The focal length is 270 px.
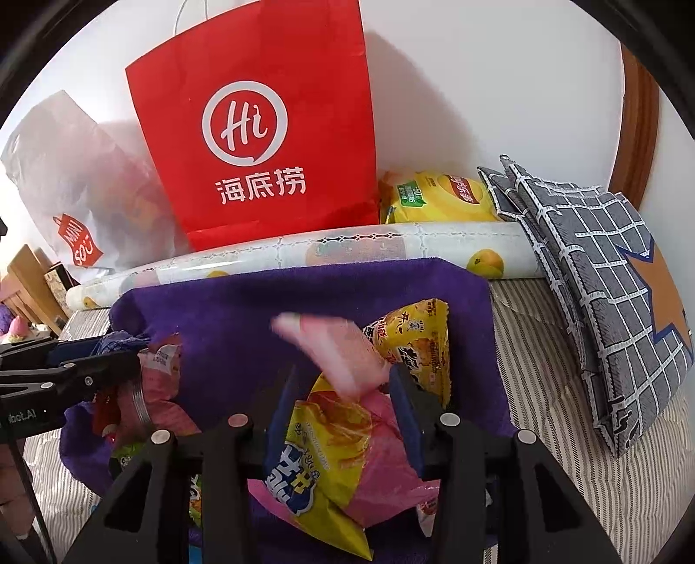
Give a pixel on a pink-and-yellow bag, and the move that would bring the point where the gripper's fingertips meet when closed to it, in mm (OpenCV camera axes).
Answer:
[330, 456], offset (-6, 28, -30)

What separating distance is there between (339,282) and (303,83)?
17.1cm

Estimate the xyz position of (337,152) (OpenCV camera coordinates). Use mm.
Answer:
(-4, -129, 205)

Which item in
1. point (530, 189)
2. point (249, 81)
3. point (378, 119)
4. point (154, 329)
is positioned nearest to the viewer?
point (249, 81)

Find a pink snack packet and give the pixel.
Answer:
(335, 352)

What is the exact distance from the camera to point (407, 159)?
31.3cm

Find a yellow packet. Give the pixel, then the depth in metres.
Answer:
(413, 343), 0.148 metres

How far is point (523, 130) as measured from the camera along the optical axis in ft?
0.827

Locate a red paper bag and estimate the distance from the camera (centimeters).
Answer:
(261, 130), 19.2 centimeters

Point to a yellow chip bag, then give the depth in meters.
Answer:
[439, 195], 0.271 meters

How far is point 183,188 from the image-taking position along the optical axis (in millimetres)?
232

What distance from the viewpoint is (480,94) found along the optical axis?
230 millimetres

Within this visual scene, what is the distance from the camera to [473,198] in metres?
0.273

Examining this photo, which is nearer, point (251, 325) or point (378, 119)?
point (251, 325)

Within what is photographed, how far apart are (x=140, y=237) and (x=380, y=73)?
35.2 centimetres

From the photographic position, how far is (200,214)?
0.258 m

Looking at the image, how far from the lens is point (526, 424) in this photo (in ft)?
0.466

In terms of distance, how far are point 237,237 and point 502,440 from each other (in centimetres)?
29.2

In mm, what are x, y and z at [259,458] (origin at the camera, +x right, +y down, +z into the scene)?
(-24, 45, 65)

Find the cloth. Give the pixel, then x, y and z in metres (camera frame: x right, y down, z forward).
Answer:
(261, 313), at (-0.072, 0.010, 0.232)

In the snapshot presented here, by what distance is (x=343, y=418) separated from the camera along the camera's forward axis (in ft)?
0.373

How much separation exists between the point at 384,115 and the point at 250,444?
0.349m

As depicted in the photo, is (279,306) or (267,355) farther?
(279,306)
